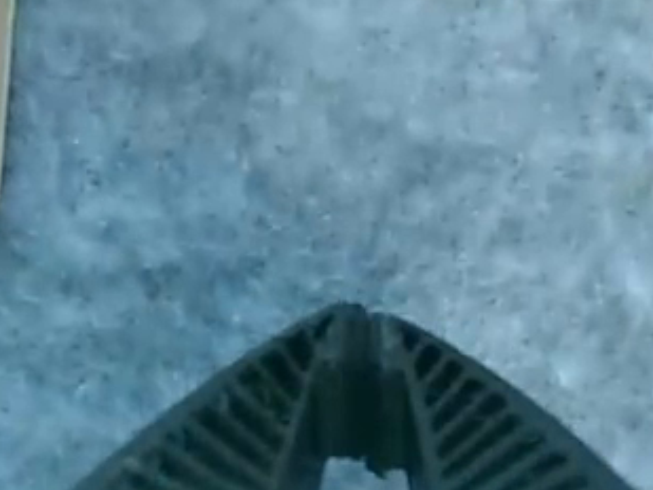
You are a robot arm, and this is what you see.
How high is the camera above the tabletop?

0.134 m

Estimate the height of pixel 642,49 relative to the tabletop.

0.000 m

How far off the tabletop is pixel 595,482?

0.036 m

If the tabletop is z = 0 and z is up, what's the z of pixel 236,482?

0.039 m

